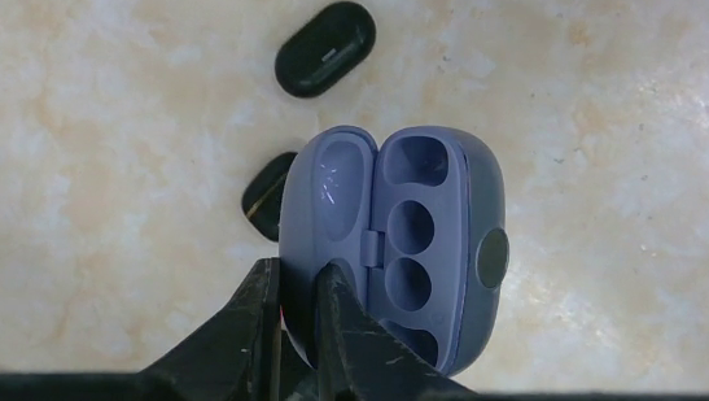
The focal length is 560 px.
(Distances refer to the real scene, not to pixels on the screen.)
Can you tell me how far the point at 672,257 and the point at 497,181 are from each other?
240 millimetres

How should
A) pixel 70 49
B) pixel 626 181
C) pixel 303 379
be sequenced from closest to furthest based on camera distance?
pixel 303 379 < pixel 626 181 < pixel 70 49

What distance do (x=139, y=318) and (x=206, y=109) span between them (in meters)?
0.150

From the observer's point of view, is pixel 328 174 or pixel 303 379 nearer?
pixel 328 174

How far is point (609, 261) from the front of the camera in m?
0.334

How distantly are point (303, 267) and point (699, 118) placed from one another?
0.936 feet

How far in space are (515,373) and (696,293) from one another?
0.108 metres

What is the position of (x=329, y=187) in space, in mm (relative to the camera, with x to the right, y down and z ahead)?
(-6, -3, 136)

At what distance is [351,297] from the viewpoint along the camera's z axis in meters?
0.115

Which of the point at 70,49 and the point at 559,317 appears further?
the point at 70,49

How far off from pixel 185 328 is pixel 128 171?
114mm

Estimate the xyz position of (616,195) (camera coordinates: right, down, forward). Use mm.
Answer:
(147, -3, 333)

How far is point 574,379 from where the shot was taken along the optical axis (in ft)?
1.106

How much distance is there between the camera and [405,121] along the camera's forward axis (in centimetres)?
34.7

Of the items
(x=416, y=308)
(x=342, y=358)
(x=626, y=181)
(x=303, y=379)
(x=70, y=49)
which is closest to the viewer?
(x=342, y=358)

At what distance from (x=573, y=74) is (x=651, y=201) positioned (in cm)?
8.4

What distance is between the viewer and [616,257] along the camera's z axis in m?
0.334

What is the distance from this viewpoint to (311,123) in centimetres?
35.4

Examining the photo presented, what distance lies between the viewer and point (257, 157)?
35.9 cm

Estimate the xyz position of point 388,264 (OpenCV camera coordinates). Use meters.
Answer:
(0.008, 0.015, 0.137)

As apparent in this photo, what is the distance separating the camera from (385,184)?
5.48 inches

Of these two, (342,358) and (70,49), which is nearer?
(342,358)

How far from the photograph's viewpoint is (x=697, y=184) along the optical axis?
1.076 feet
